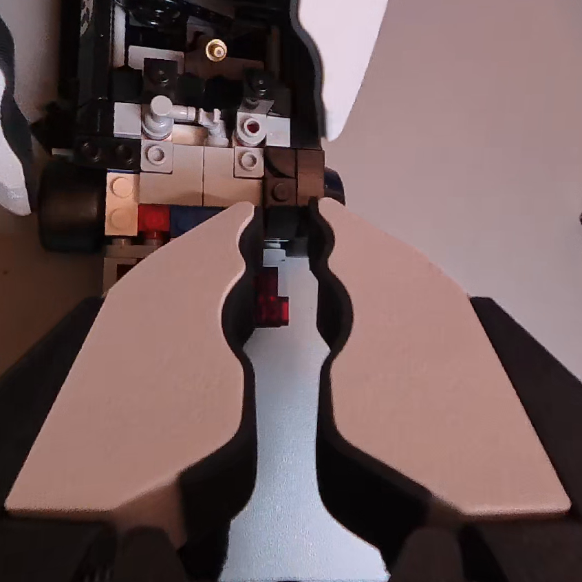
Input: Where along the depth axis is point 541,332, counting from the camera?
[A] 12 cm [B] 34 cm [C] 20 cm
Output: [C] 20 cm
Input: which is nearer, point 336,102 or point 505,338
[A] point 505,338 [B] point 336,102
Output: [A] point 505,338
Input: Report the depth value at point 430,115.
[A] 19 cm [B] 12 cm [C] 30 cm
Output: [A] 19 cm
